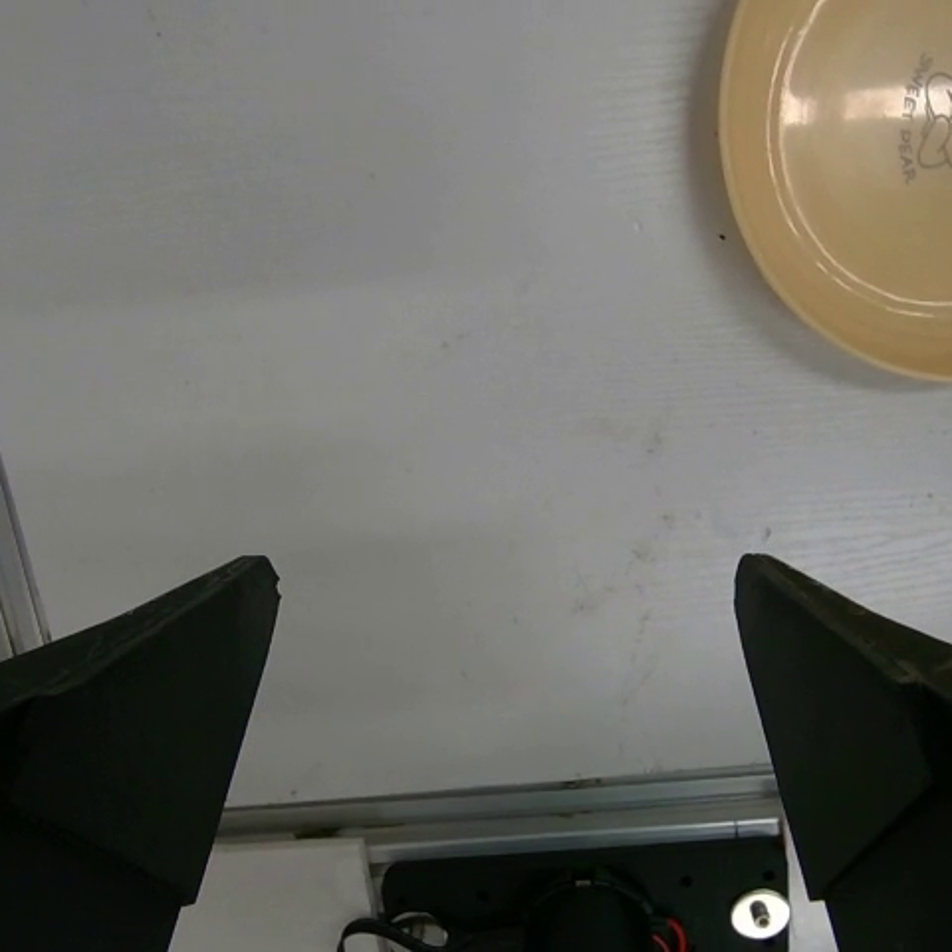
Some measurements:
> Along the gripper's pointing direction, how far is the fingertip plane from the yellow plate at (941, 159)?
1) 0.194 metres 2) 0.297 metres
1
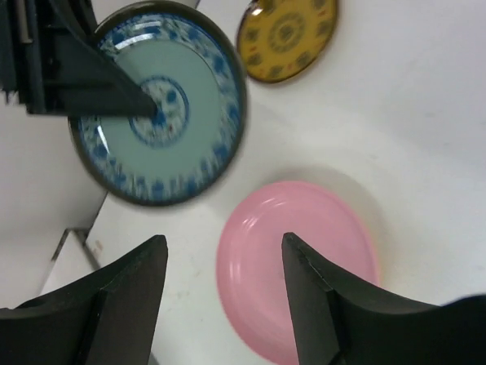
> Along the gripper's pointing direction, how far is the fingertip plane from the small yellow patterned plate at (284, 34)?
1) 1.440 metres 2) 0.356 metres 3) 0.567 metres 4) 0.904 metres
2
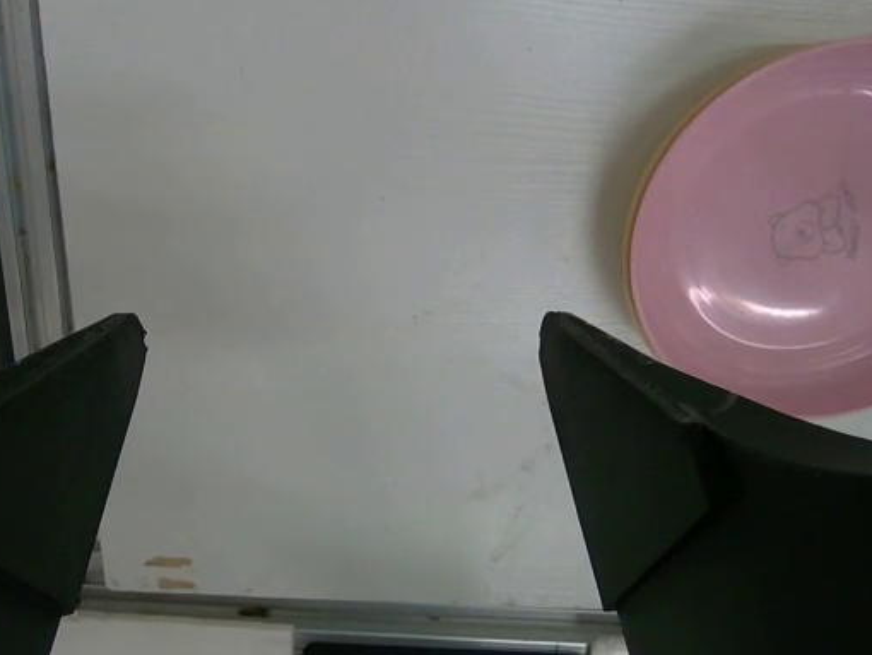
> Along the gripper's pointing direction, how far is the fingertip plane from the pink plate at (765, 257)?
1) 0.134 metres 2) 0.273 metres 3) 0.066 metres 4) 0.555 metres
1
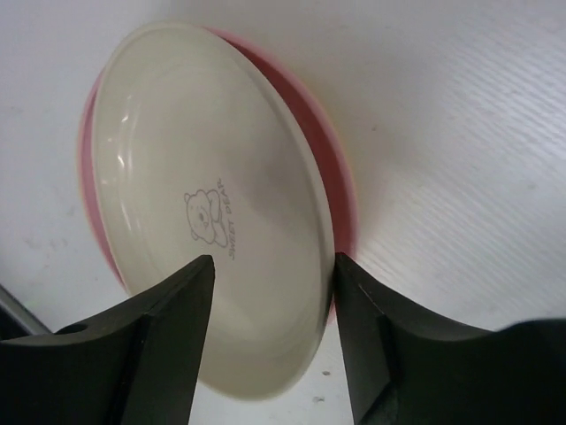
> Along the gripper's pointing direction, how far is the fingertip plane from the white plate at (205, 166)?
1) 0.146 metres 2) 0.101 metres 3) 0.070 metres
3
